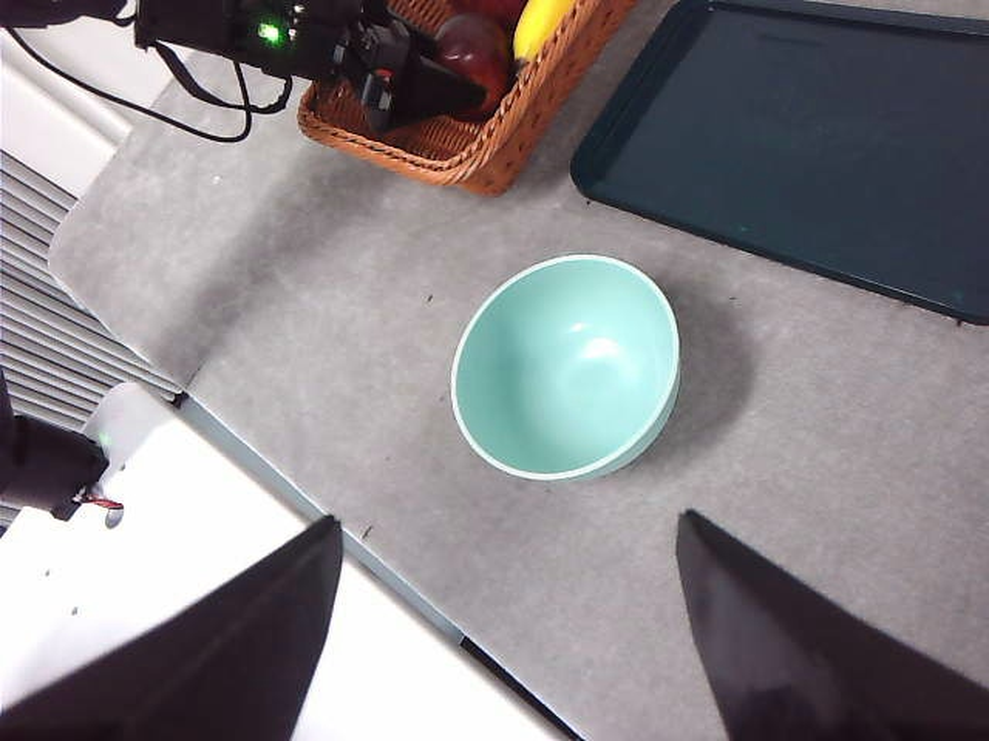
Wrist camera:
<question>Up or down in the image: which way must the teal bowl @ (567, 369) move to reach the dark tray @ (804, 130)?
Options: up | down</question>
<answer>up</answer>
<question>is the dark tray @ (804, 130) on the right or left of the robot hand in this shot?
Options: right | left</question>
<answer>right</answer>
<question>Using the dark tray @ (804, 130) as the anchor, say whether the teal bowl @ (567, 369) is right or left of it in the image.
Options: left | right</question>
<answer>left</answer>
